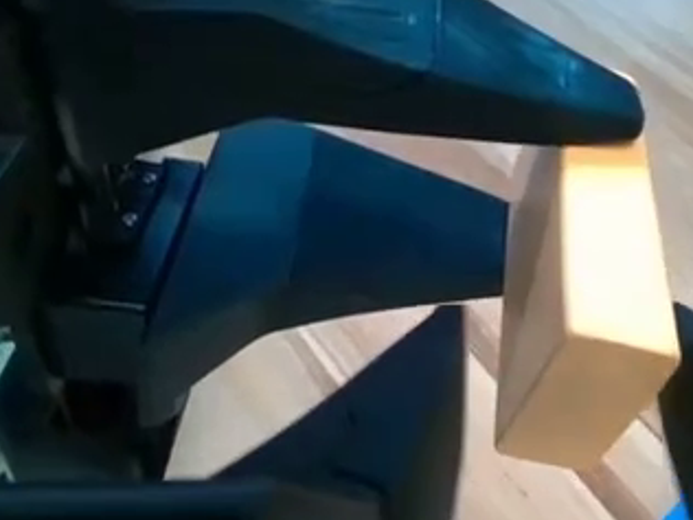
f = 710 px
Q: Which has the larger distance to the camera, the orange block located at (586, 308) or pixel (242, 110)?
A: Pixel (242, 110)
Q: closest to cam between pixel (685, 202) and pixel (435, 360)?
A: Pixel (435, 360)
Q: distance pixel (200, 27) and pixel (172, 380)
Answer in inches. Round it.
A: 3 in
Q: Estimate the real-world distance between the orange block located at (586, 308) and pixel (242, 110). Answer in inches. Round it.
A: 2 in
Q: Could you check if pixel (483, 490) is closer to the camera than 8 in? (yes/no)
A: No
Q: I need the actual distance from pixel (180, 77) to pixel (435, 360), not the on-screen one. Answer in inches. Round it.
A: 2 in
